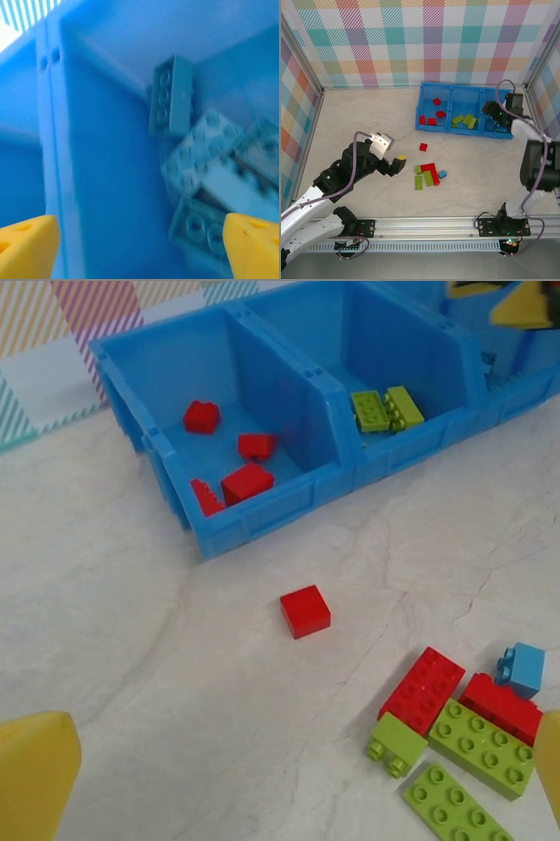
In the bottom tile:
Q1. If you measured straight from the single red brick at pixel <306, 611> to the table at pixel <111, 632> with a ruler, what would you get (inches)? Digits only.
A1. 6.3

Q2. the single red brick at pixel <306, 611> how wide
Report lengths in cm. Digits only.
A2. 3.4

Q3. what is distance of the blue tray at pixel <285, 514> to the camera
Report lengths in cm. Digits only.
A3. 40.7

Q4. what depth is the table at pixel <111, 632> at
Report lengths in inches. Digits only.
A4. 14.6

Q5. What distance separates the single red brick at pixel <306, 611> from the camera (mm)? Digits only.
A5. 356

